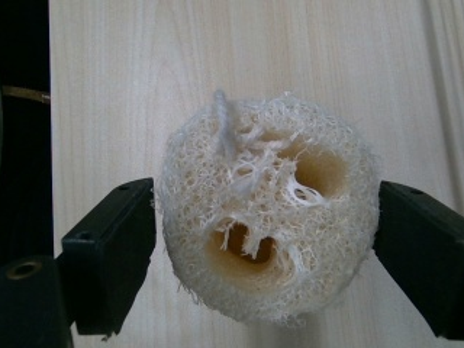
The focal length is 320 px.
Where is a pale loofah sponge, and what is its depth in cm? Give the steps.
Position in the image: (268, 186)
Endpoints: (158, 202), (378, 212)
Apparent span = sqrt((378 - 158)^2 + (212 - 202)^2) = 220 px
Physical span: about 5.9 cm
Distance from the camera = focal length * physical span / apparent span = 320 * 5.9 / 220 = 8.6 cm
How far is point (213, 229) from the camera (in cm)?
8.2
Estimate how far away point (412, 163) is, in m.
0.156
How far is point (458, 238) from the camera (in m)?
0.064
